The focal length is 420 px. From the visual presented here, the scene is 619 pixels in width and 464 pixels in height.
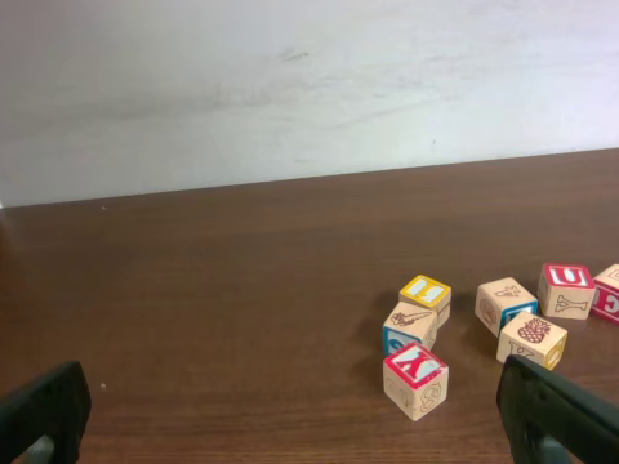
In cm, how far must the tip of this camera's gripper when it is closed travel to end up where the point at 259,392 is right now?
22.4

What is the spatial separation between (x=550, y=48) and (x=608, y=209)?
0.730 feet

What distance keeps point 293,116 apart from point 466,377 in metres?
0.42

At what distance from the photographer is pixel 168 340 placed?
36.0 centimetres

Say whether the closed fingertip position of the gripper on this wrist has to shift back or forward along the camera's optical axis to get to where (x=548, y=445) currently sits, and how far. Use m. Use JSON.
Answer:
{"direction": "back", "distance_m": 0.017}

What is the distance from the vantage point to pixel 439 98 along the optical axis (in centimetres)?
57.2

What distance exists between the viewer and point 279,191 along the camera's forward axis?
0.60 meters

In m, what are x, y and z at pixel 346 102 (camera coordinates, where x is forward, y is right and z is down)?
(0.578, 0.050, -0.178)

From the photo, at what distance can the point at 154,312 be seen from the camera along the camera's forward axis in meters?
0.40

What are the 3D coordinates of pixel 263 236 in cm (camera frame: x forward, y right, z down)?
(49.8, -5.5, 0.5)

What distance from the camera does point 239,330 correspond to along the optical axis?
0.36 m

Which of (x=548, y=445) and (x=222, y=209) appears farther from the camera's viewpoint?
(x=222, y=209)

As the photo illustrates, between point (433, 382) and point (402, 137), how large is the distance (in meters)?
0.41

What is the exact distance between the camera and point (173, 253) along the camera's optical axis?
0.49 metres

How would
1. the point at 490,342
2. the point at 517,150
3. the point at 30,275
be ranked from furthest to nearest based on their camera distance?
the point at 517,150 → the point at 30,275 → the point at 490,342

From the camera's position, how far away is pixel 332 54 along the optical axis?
21.55 inches

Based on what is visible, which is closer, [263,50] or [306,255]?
[306,255]

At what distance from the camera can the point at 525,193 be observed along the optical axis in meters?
0.52

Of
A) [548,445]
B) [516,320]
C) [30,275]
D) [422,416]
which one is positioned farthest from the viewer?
[30,275]

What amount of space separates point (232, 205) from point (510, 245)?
351mm

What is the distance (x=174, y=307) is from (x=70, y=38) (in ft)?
1.34

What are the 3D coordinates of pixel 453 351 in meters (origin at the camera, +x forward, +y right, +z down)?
(0.316, 0.108, 0.090)

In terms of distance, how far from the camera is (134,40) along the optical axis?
545mm

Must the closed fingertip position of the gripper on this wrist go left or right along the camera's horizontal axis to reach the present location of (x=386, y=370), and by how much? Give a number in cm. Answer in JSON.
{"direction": "right", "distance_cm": 5.4}

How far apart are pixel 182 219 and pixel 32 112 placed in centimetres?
28.5

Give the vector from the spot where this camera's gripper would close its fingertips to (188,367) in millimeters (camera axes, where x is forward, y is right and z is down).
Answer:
(235, -92, 74)

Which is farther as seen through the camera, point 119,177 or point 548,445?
point 119,177
